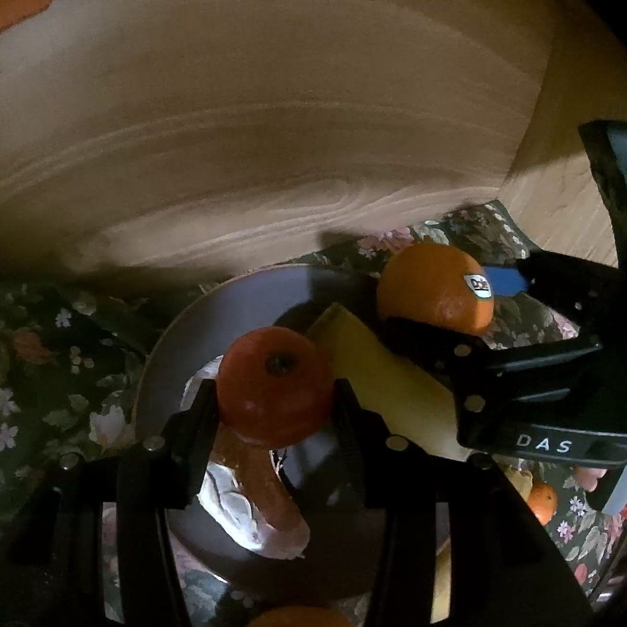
From the camera's viewpoint, the closer of the red apple and the orange at (x=433, y=284) is the red apple.
The width across the red apple works out to 4.2cm.
